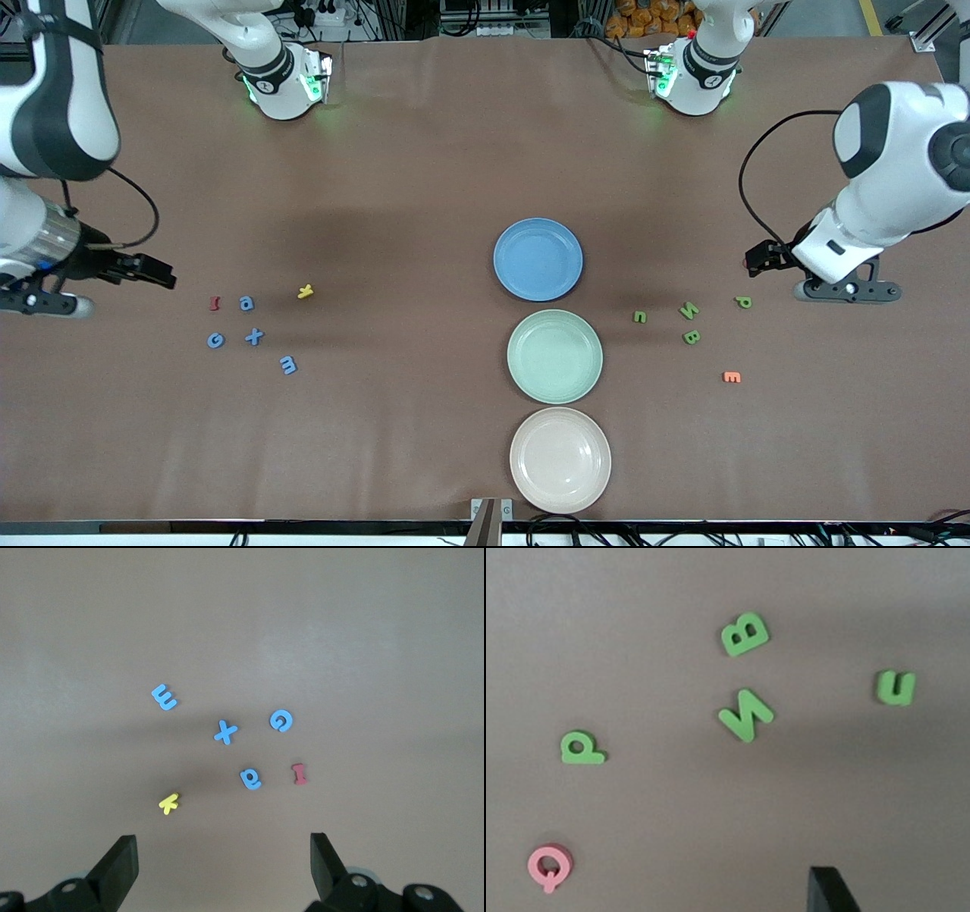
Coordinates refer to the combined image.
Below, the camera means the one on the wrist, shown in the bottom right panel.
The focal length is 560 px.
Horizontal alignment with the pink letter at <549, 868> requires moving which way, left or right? left
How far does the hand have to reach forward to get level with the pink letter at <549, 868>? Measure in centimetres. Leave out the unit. 26.6
